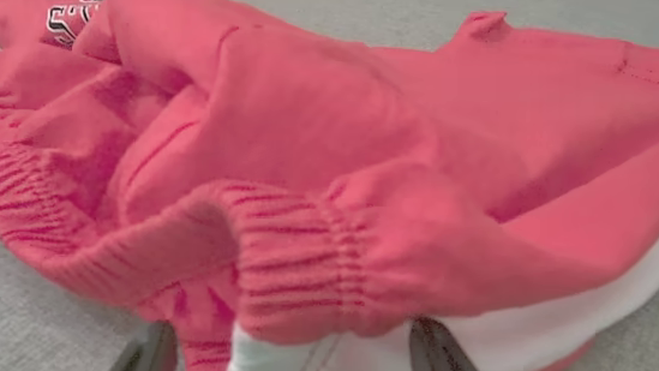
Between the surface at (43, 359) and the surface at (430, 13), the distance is 329 millimeters.
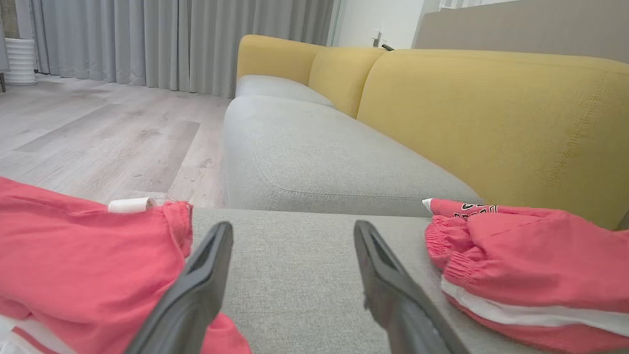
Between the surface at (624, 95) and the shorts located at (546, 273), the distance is 616 millimeters.
